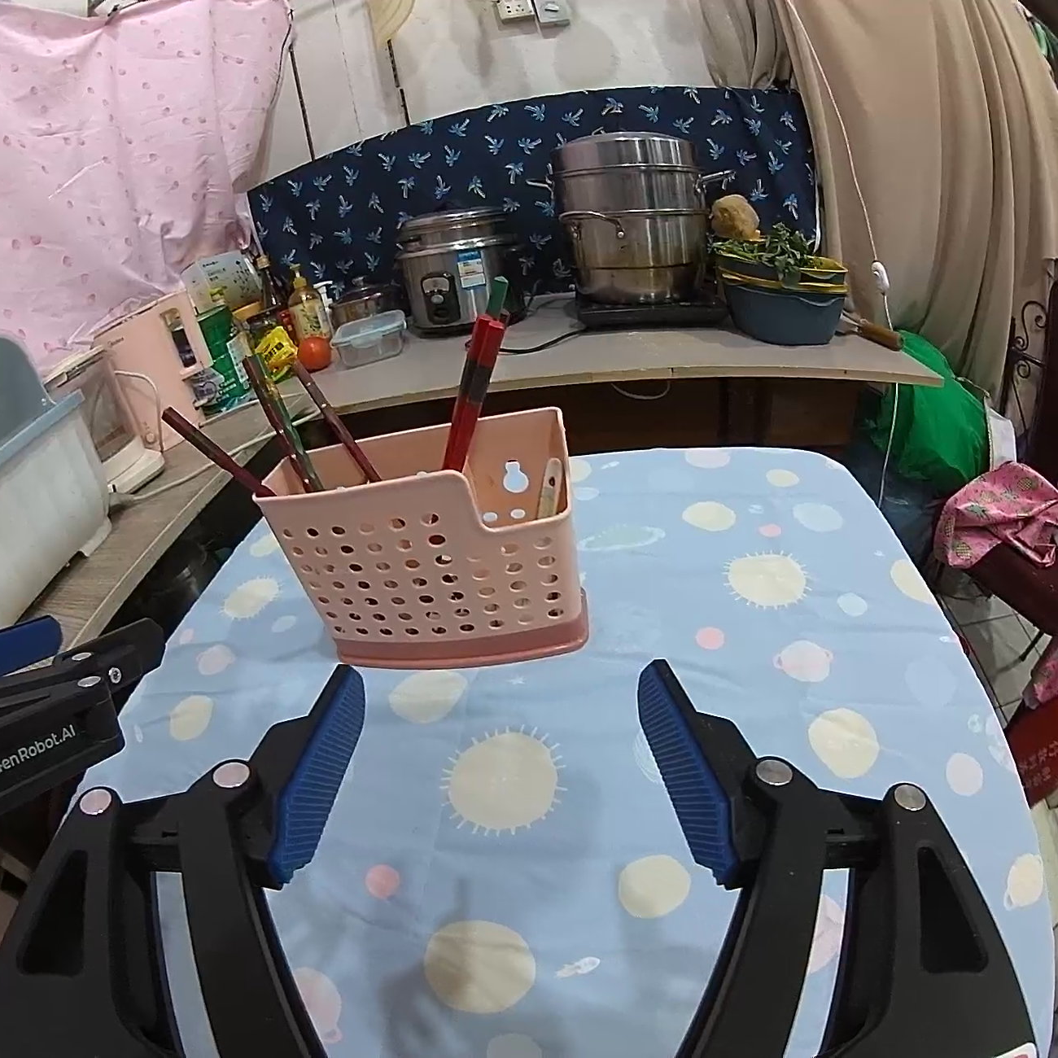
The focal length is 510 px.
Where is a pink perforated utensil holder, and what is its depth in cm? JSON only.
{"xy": [427, 567], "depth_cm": 28.8}
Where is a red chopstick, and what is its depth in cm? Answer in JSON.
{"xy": [174, 420], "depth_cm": 23.4}
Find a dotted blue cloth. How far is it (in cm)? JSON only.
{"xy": [504, 890], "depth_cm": 20.8}
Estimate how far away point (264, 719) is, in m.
0.320
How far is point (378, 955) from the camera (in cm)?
18.5
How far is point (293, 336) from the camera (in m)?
1.046
